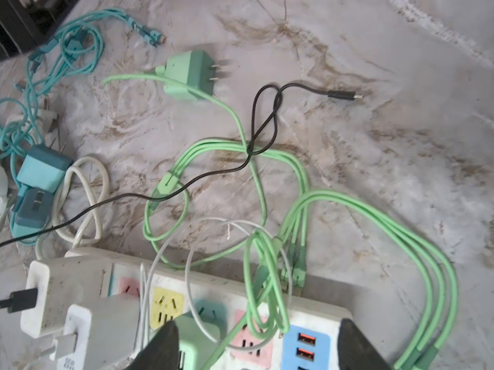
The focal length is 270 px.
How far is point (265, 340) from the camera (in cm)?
18.0
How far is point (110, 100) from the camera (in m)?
0.34
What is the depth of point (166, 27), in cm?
32.3
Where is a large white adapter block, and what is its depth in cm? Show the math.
Position in the image: (104, 320)
Edge pixels: (63, 331), (134, 345)
Span in the image = sqrt((134 - 63)**2 + (345 - 331)**2) = 72 px
Physical span ~ 5.9 cm
Distance = focal length * physical span / span in the image = 270 * 5.9 / 72 = 22.1 cm
